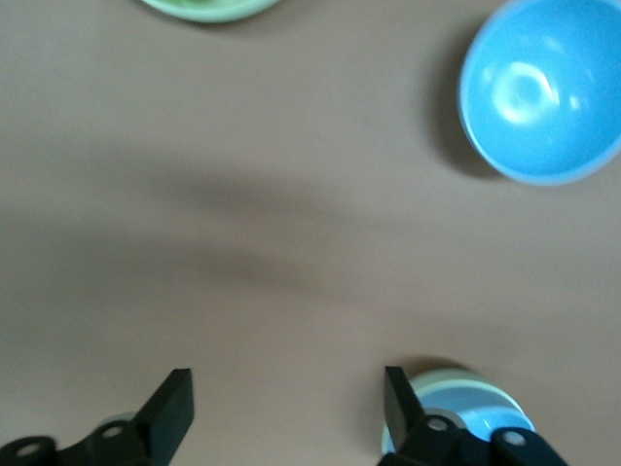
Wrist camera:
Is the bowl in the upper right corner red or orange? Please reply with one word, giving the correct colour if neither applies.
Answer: Blue
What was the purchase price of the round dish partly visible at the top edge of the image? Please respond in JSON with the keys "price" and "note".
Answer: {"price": null, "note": "The price cannot be determined from the photo."}
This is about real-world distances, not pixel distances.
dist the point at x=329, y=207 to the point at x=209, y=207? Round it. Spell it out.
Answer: Eleven centimetres
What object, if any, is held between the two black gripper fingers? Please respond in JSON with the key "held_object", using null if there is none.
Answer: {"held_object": null}
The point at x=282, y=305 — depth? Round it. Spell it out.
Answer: Thirty-seven centimetres
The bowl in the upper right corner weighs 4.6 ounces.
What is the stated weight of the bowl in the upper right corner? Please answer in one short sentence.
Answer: The bowl weighs 4.6 ounces.
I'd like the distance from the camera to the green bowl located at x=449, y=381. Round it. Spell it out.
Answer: Thirty-four centimetres
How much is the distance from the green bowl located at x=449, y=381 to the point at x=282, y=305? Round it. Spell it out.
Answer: Seventeen centimetres
